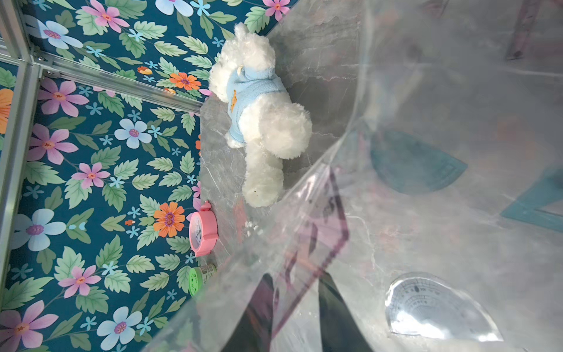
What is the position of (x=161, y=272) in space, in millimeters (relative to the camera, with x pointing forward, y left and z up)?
(614, 403, -296)

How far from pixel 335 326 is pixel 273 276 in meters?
0.347

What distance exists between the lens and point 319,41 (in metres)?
0.339

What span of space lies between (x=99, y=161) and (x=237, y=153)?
409 mm

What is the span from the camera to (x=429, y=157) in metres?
0.216

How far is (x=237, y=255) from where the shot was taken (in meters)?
0.474

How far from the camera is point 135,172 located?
609mm

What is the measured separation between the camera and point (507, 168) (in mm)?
174

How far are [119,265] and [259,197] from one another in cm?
53.3

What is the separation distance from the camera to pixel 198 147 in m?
0.758

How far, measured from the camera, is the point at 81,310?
48.8cm

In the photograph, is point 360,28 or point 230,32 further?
point 230,32

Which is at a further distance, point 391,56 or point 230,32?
point 230,32

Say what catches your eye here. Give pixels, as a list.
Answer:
- pink ruler (317, 225)

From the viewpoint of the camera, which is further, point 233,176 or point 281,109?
point 233,176

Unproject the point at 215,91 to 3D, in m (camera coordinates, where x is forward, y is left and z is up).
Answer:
(0.378, 0.144, 0.143)

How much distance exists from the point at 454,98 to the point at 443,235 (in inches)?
5.24

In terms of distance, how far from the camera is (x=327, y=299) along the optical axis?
0.075 meters
